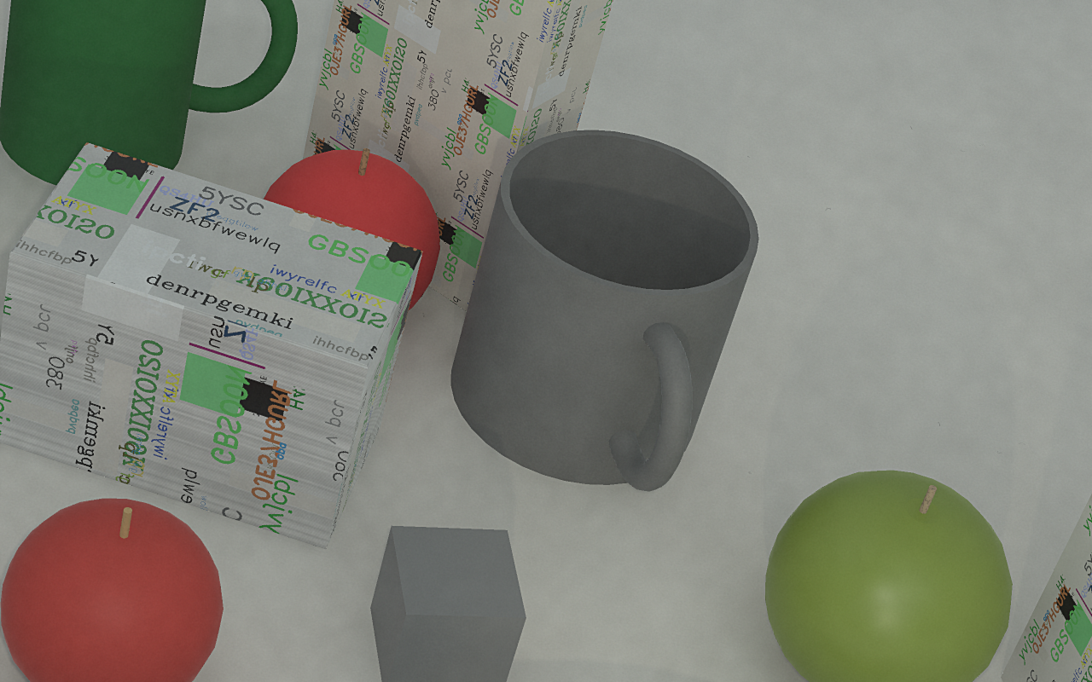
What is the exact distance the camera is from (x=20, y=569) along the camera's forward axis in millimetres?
729

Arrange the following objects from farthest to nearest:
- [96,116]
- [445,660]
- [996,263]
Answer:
[996,263] > [96,116] > [445,660]

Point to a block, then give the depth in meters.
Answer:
[447, 605], 0.767 meters

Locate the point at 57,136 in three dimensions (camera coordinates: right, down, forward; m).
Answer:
(-0.180, -0.075, 0.927)

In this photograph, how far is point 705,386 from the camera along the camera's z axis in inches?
34.67

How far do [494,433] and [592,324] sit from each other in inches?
2.66

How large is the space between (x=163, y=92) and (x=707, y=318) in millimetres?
227

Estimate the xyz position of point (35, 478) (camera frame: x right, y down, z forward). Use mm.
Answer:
(-167, 45, 822)

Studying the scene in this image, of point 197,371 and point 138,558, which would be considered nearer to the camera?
point 138,558

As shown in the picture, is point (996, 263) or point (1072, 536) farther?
point (996, 263)

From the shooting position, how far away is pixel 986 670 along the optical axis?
2.796 feet

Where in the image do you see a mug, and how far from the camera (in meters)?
(588,338), 0.838 meters

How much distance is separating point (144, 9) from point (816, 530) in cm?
30.6

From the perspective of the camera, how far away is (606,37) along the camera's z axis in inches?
43.47

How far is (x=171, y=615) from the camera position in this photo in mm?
723

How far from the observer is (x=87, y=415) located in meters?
0.81

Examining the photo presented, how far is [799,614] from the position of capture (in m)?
0.79

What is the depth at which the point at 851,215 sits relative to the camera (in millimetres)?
1041

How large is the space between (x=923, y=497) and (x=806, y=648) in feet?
0.20
